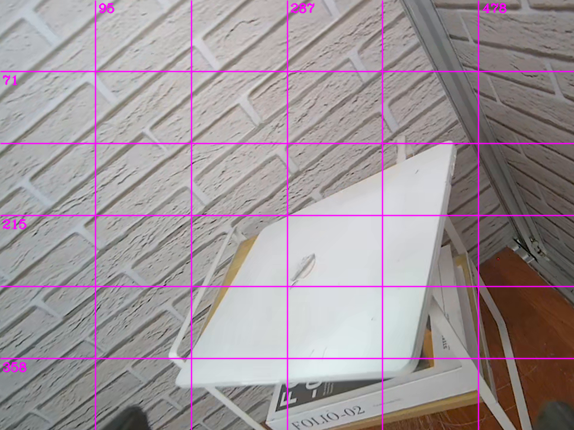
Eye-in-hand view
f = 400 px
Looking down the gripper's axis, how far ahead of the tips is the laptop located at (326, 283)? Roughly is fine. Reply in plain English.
Roughly 22 cm.
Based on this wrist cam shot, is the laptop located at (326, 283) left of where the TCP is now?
yes
